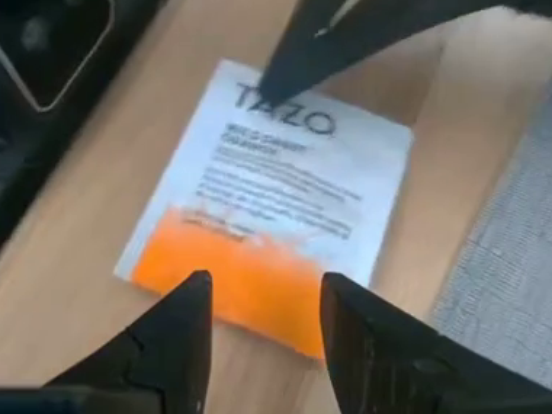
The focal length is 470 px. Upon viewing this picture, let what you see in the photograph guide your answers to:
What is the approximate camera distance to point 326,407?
123 millimetres

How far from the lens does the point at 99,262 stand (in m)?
0.127

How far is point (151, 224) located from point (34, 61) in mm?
52

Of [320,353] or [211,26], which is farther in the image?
[211,26]

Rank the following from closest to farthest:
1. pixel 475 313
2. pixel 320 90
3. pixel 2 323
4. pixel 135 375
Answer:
pixel 135 375 → pixel 2 323 → pixel 475 313 → pixel 320 90

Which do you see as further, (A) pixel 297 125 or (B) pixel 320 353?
(A) pixel 297 125

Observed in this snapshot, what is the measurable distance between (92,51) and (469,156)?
0.394ft

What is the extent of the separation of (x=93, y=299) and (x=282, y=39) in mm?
93

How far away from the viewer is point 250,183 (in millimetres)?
142

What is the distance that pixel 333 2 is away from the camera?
134 millimetres

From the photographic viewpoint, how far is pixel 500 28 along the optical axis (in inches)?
7.05

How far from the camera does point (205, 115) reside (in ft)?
0.485

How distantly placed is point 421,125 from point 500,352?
0.072m

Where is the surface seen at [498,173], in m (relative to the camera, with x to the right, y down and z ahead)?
(0.069, -0.010, 0.156)

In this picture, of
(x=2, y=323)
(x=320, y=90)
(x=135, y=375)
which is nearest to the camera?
(x=135, y=375)

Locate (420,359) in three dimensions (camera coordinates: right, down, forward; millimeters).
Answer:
(21, 22, 70)

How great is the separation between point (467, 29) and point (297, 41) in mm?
72

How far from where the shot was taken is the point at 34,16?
0.355 ft

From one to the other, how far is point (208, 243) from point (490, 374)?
8.3 cm

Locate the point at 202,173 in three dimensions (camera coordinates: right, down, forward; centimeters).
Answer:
(-2.2, -1.0, 14.1)

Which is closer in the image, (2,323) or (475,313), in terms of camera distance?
(2,323)

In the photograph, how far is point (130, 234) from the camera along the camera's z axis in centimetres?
13.1

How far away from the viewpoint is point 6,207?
0.408 ft
